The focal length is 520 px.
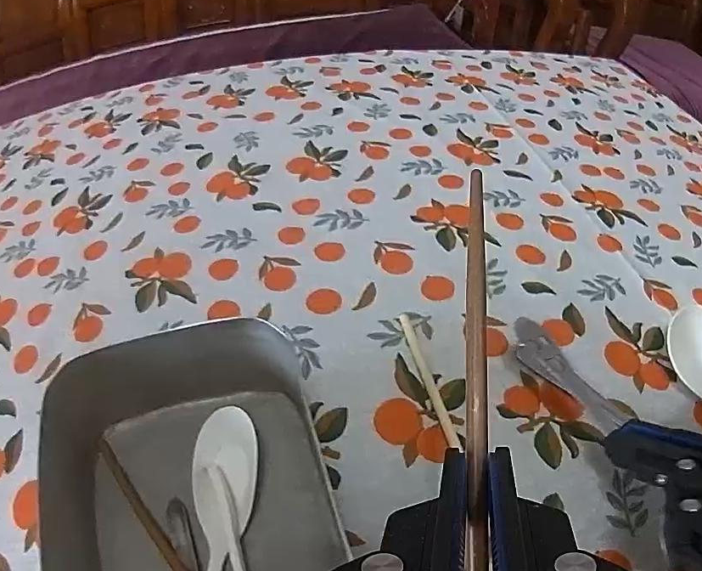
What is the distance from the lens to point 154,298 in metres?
0.323

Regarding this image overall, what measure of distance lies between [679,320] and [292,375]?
0.749 feet

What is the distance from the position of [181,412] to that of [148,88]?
0.466 m

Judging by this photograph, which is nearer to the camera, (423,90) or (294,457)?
(294,457)

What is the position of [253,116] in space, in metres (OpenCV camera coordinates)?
(-0.103, -0.167, 0.500)

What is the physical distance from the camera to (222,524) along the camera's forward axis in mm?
209

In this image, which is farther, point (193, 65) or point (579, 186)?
point (193, 65)

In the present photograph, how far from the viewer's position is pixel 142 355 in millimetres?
235

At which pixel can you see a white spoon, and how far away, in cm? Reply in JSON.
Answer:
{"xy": [225, 462], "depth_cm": 22.3}

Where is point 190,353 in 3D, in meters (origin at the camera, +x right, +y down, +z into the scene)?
(-0.078, 0.030, 0.241)

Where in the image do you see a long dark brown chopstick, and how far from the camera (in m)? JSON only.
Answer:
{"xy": [477, 309], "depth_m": 0.158}

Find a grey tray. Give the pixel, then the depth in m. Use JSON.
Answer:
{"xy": [81, 403], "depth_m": 0.230}

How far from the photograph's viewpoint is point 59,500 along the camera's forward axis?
18.8cm

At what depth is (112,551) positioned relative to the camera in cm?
20.6

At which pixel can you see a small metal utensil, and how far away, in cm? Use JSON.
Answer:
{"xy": [182, 526], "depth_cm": 21.6}

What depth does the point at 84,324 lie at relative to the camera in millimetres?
310

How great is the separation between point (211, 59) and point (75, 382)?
0.881m

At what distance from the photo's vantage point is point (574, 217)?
1.246 feet

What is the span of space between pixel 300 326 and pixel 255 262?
0.066m

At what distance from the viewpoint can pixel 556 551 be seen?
0.077m

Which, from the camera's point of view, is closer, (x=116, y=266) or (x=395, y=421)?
(x=395, y=421)
